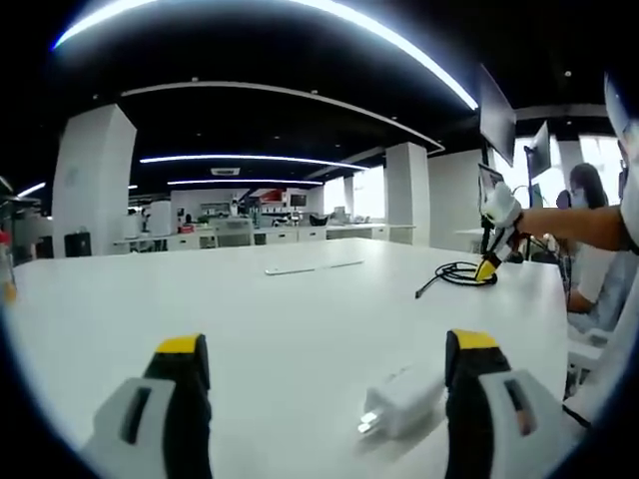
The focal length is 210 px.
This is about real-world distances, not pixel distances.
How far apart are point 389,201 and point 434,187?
5.250ft

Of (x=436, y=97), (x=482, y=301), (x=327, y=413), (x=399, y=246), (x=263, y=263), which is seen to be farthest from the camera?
(x=436, y=97)

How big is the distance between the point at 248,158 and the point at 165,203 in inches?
131.03

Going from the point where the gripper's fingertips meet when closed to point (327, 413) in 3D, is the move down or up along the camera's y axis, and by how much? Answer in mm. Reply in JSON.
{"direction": "down", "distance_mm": 82}

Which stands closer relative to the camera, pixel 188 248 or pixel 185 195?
pixel 188 248

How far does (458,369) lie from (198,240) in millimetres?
2522

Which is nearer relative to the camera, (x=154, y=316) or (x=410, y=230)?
(x=154, y=316)

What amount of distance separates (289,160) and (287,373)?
5714mm

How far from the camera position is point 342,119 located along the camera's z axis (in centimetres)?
355.5

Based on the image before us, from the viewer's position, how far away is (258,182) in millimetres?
5804

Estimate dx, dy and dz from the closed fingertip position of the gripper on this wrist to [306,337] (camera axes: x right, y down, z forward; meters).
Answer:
(-0.019, 0.070, 0.111)

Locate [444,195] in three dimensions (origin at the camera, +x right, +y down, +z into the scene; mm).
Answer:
(3273, -1179, 4955)

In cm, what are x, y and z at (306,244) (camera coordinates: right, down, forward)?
(-9.2, 3.2, 106.2)

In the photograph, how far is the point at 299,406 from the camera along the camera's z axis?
4.93 inches

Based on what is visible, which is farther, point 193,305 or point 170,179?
point 170,179

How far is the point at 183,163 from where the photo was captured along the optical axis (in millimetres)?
4363

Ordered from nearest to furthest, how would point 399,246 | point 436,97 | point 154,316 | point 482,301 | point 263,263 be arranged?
1. point 154,316
2. point 482,301
3. point 263,263
4. point 399,246
5. point 436,97

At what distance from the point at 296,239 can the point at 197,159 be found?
3911 millimetres

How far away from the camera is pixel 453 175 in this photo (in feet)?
15.213

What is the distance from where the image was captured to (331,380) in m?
0.158

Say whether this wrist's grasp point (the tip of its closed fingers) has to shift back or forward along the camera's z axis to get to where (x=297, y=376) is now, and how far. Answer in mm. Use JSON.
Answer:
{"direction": "forward", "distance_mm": 40}

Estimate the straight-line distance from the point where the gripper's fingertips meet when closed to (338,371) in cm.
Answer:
9.0

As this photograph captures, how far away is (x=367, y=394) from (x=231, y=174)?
20.093 ft

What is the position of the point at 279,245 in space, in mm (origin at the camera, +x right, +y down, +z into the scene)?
(-228, 38, 1051)

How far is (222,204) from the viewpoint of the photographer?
5510 mm

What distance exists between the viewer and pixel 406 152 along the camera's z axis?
431.7cm

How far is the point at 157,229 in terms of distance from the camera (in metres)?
1.852
